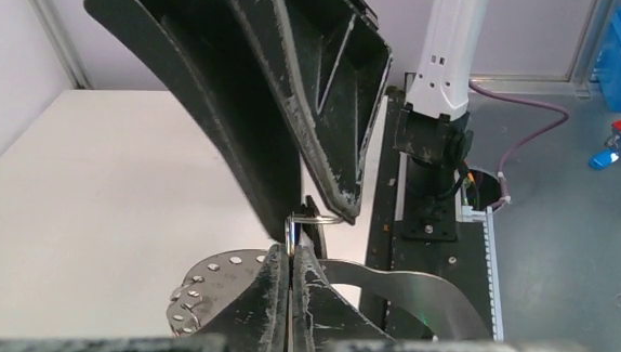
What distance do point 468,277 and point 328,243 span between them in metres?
0.186

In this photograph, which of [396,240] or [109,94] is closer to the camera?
[396,240]

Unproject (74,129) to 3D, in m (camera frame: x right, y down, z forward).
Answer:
(-0.465, -0.091, 0.901)

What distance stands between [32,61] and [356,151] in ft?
3.245

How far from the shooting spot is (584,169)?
0.684m

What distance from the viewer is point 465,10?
19.65 inches

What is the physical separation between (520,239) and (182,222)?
1.550 feet

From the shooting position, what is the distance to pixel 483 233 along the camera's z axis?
0.616m

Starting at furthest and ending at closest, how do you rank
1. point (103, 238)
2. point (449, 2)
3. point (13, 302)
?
point (103, 238), point (13, 302), point (449, 2)

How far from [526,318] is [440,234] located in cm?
14.4

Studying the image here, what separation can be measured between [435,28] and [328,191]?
0.435 m

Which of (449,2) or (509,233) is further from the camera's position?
(509,233)

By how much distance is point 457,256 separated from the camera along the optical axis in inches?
23.31

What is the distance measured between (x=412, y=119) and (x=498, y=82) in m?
0.361

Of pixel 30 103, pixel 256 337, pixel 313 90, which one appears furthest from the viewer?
pixel 30 103

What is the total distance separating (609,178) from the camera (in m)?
0.667

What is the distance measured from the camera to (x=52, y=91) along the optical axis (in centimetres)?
99.1

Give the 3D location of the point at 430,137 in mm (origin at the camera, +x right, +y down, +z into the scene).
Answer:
(146, -47, 578)

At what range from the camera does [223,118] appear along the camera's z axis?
16.9cm

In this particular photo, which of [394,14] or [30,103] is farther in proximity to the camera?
[30,103]

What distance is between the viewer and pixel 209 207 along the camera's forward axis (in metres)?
0.707

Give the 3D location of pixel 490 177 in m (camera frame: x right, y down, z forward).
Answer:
(0.263, 0.002, 0.687)

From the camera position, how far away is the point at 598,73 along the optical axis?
81.6cm
